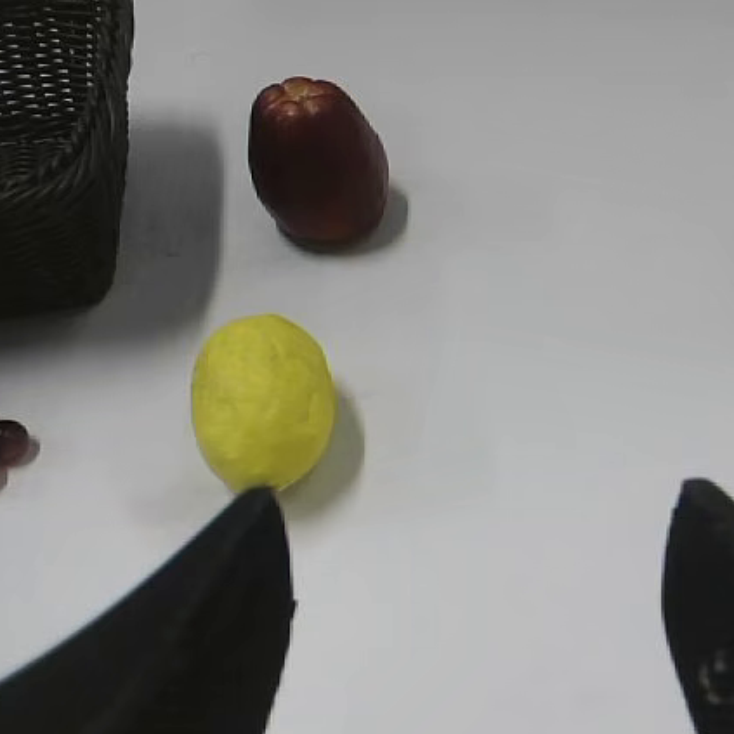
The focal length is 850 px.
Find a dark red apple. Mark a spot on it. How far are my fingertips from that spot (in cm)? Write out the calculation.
Where the fingertips would meet: pixel (483, 556), depth ~ 12.1 cm
Dark red apple: pixel (316, 150), depth ~ 37.4 cm
Forward = object depth - fingertip depth = 37.4 - 12.1 = 25.3 cm
Right of the fingertips ~ -7.5 cm
Down from the fingertips ~ -12.5 cm
Distance = sqrt(forward**2 + right**2 + down**2) = sqrt(25.3**2 + (-7.5)**2 + (-12.5)**2) = 29.2 cm
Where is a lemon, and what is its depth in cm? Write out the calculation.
Location: (262, 384)
Edges: (193, 402), (335, 402)
Size in the image = 335 - 193 = 142 px
Physical size ~ 4.9 cm
Distance from the camera = focal length * physical size / size in the image = 850 * 4.9 / 142 = 29.3 cm
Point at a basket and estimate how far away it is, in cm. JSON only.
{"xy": [30, 66], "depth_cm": 45.2}
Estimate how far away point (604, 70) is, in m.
0.485
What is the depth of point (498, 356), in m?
0.368
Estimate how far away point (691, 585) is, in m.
0.108
